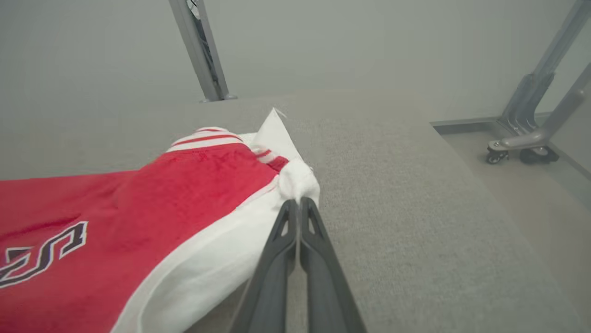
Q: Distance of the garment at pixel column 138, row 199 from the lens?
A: 169mm
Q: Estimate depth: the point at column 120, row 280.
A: 143mm
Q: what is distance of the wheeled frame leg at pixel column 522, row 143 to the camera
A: 714mm
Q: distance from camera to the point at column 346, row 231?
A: 201mm
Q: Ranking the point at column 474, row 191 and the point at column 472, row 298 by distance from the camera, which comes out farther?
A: The point at column 474, row 191
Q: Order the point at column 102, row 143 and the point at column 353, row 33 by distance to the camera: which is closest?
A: The point at column 102, row 143
